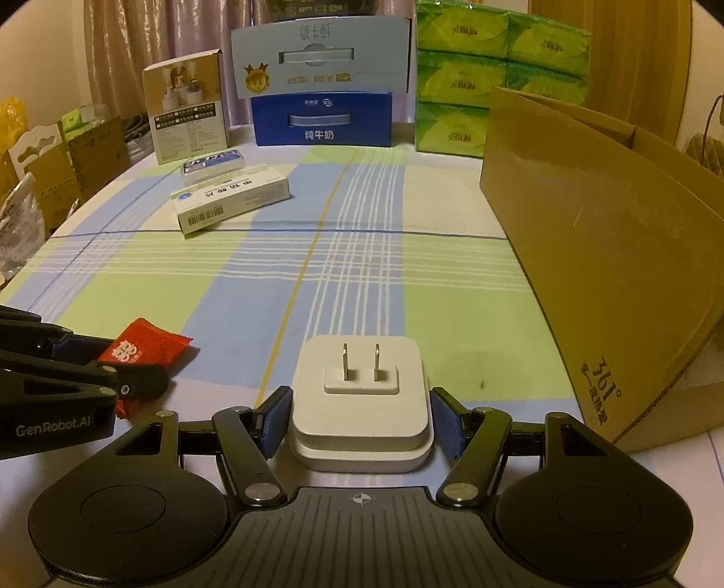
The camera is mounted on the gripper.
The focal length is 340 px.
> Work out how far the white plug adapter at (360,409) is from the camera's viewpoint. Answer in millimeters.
about 119 mm
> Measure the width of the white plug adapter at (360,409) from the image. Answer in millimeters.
about 51 mm
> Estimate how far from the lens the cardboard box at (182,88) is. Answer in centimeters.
about 39.8 cm
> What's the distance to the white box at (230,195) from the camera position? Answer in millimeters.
about 302 mm
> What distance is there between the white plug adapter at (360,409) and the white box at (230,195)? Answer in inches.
about 10.6 in
